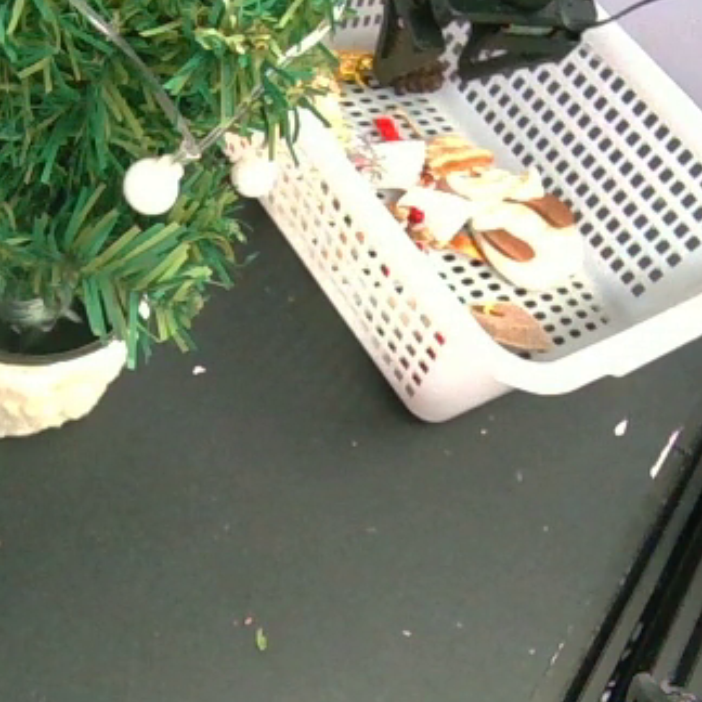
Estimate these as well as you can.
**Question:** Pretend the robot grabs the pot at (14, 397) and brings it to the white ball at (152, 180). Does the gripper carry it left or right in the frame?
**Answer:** Right.

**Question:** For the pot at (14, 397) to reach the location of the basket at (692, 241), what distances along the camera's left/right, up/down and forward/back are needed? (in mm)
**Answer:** Right 360 millimetres, up 102 millimetres, forward 164 millimetres.

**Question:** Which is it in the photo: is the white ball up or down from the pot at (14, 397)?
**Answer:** Up.

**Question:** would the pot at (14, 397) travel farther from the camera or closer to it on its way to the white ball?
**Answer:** Closer.

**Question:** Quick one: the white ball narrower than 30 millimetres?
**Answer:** Yes.

